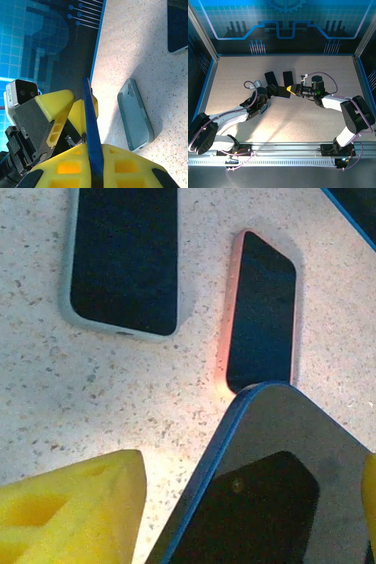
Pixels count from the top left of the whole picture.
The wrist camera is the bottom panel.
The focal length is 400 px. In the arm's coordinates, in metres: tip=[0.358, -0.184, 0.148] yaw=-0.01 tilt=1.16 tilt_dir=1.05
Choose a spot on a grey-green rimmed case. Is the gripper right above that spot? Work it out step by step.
Grey-green rimmed case: pixel (123, 223)
Going straight down, the gripper lands at: (28, 492)
Error right in the picture: about 0.014 m
Error up in the picture: about 0.156 m
Picture right, in the arm's axes = (cos(yaw), sin(yaw)) = (cos(-0.01), sin(-0.01)) = (1.000, -0.010)
Picture up, in the arm's axes = (-sin(yaw), cos(yaw)) = (0.010, 1.000)
Move = error right * picture right + error up * picture up = 0.014 * (1.000, -0.010) + 0.156 * (0.010, 1.000) = (0.016, 0.156) m
New position = tip + move = (0.358, -0.184) + (0.016, 0.156) = (0.374, -0.028) m
Length of the move = sqrt(0.016^2 + 0.156^2) = 0.157 m
Lined up (within 0.02 m)? 0.157 >= 0.02, so no
